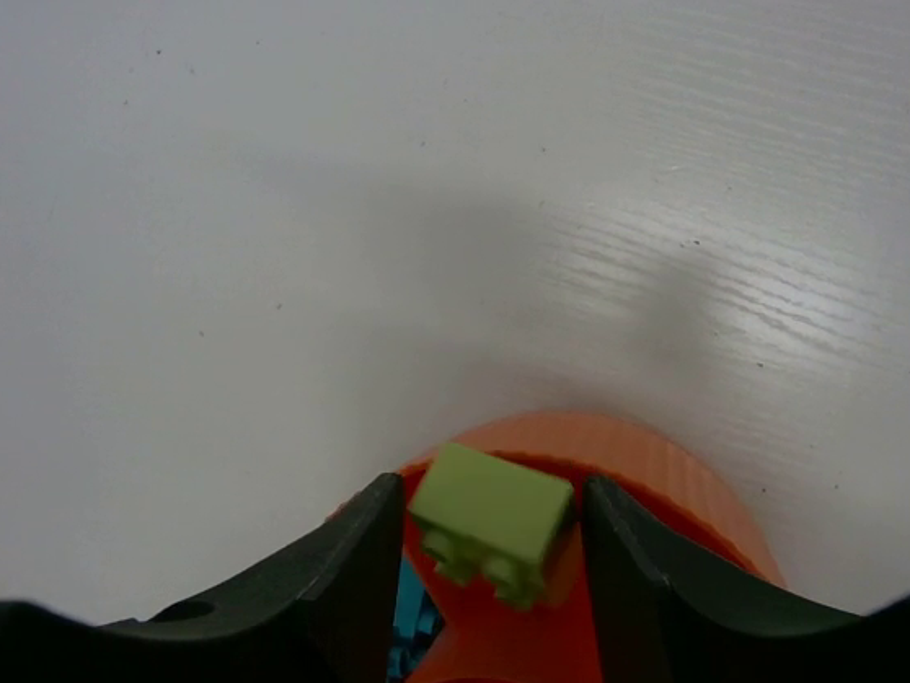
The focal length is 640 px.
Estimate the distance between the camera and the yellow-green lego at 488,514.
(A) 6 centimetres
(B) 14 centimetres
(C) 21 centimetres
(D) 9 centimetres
(B) 14 centimetres
